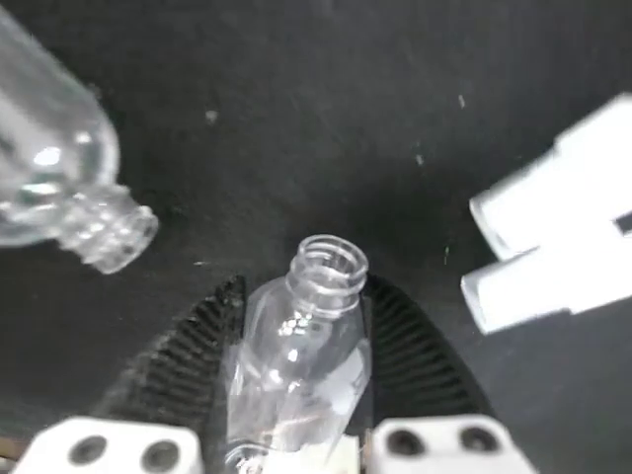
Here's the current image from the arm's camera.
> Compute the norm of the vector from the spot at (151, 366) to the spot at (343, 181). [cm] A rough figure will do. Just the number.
6
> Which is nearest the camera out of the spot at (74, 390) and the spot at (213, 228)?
spot at (213, 228)
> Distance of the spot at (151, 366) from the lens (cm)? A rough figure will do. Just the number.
9
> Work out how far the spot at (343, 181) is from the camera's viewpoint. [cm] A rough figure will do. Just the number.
12
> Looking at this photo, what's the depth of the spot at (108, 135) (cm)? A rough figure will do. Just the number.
11
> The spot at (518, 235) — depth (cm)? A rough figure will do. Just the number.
12
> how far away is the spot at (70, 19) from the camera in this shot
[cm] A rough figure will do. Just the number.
10
